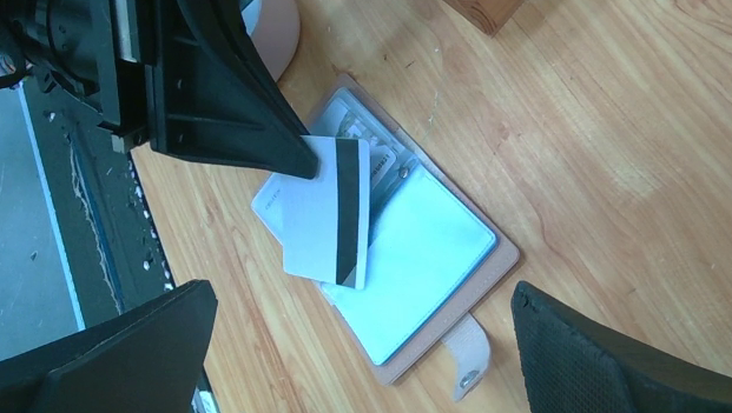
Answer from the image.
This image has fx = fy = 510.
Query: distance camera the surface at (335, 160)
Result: 10.8 in
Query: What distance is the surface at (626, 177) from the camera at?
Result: 8.8 in
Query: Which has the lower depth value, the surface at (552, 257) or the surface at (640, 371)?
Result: the surface at (640, 371)
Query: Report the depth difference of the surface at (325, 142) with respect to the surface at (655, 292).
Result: 2.4 in
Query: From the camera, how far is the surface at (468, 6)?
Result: 9.4 in
